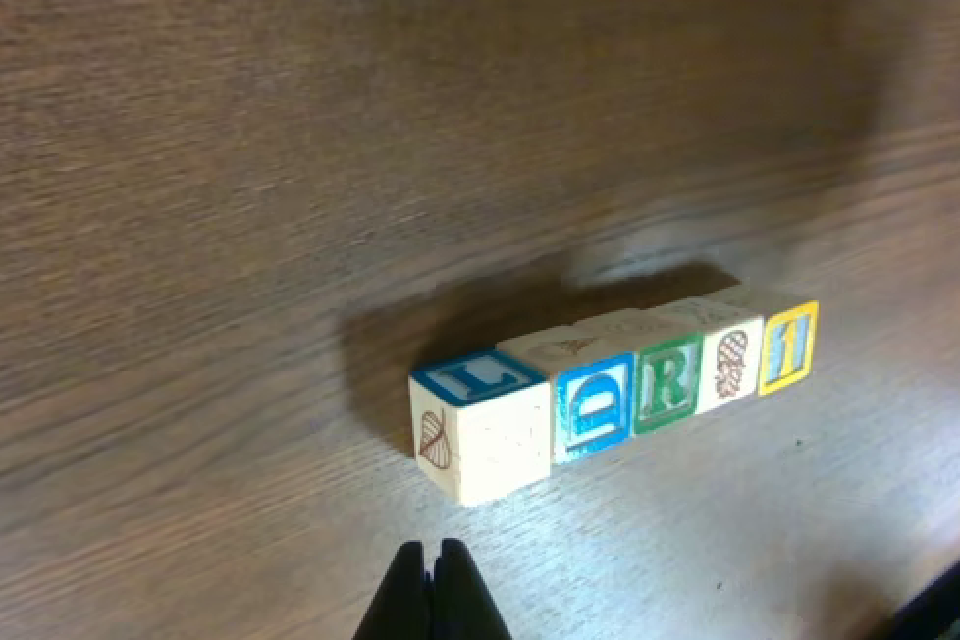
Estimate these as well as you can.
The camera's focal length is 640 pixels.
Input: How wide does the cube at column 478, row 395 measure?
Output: 3.9 cm
